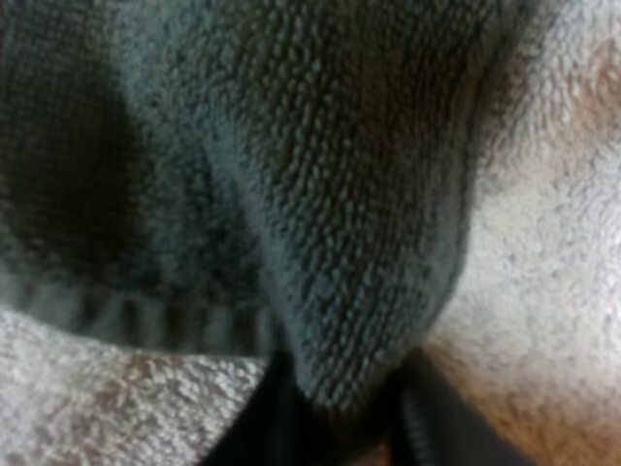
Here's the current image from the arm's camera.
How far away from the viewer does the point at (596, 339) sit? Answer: 10.5 cm
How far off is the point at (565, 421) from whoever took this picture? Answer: 10.8 cm
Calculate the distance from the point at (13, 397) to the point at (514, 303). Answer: 9.0 cm
